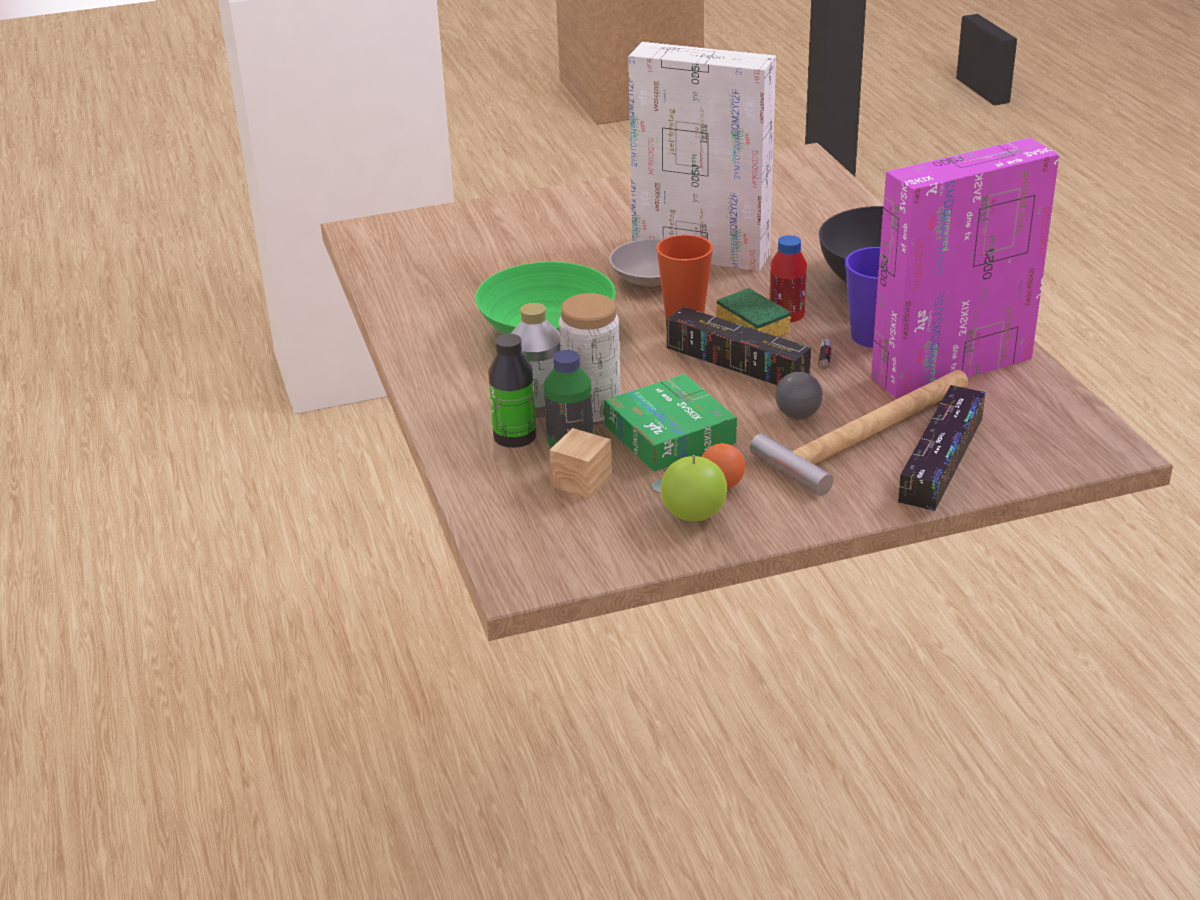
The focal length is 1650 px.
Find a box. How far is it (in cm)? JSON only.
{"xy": [669, 421], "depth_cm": 192.1}
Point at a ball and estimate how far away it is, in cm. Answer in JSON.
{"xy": [798, 395], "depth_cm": 194.8}
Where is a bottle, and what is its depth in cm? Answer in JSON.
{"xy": [567, 397], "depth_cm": 189.9}
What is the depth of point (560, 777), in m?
2.705
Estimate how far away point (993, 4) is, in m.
5.742
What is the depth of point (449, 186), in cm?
347.8
